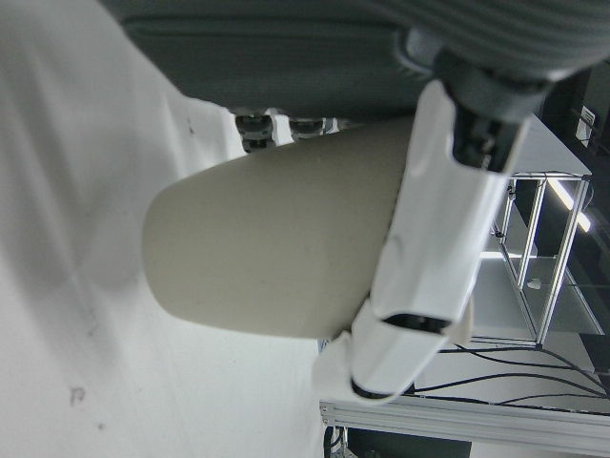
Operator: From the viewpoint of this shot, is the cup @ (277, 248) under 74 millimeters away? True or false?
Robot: false
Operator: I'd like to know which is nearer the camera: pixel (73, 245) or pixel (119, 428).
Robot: pixel (73, 245)
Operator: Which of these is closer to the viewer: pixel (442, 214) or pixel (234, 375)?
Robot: pixel (442, 214)
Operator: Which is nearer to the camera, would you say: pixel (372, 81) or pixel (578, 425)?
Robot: pixel (372, 81)
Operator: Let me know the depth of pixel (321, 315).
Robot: 114 millimeters
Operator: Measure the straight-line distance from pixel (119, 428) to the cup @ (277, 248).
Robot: 168 millimeters
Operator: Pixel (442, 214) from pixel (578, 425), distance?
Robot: 796 millimeters
